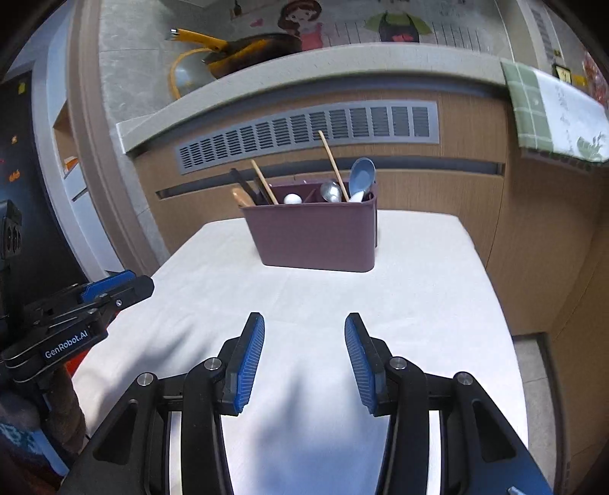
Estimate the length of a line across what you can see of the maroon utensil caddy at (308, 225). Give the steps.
True span: about 12.9 cm
Endpoints: (307, 268), (310, 182)
Span in pixels = sqrt((310 - 307)^2 + (268 - 182)^2) = 86 px
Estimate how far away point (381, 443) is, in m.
0.136
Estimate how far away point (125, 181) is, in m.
0.523
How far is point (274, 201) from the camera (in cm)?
35.5
